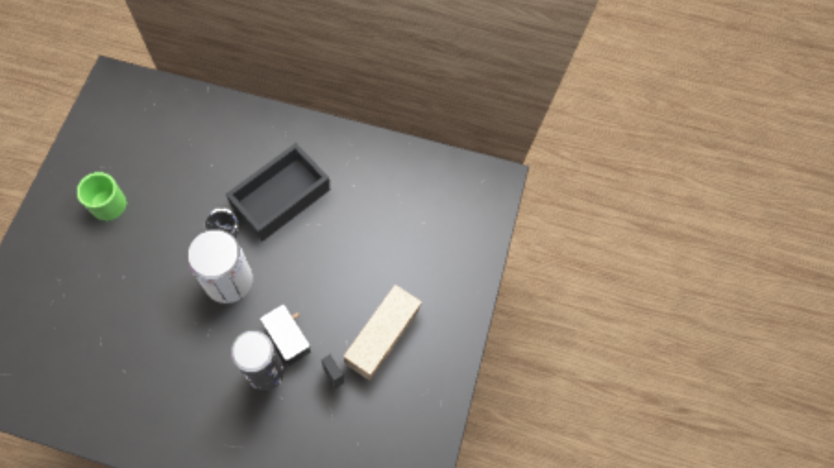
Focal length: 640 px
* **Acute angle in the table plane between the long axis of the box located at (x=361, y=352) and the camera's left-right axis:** 57 deg
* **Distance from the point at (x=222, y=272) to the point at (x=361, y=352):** 218 mm
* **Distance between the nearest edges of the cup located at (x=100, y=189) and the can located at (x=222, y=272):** 170 mm
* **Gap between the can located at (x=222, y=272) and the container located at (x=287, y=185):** 43 mm
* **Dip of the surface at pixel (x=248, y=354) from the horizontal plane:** 0 deg
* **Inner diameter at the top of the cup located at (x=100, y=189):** 52 mm
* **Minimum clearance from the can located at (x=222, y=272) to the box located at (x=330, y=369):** 163 mm
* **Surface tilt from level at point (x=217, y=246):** 0 deg
